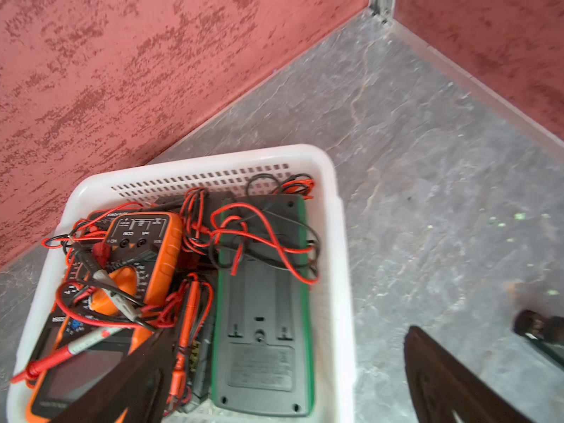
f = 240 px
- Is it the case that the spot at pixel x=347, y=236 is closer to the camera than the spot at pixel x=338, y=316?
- no
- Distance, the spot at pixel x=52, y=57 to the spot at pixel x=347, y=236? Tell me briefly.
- About 42.7 centimeters apart.
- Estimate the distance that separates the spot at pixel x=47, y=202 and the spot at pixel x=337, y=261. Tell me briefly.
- It comes to 52.9 centimeters.
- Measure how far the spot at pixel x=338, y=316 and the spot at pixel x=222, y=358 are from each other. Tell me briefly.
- 10.6 centimeters
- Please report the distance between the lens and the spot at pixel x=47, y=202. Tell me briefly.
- Roughly 43.6 centimeters.
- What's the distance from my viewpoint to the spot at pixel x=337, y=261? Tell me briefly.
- Roughly 21.4 centimeters.
